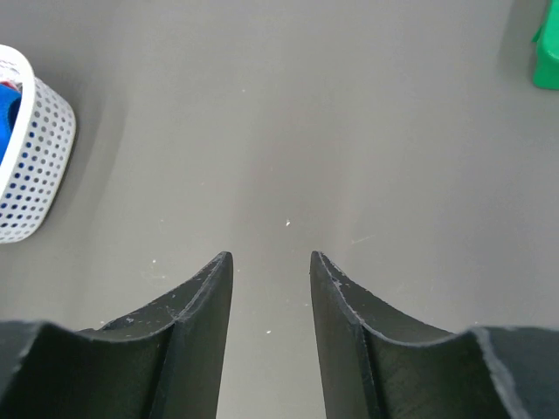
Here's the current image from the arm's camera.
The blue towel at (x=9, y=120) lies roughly 0.363 m from the fingertips.
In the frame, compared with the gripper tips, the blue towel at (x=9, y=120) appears higher.
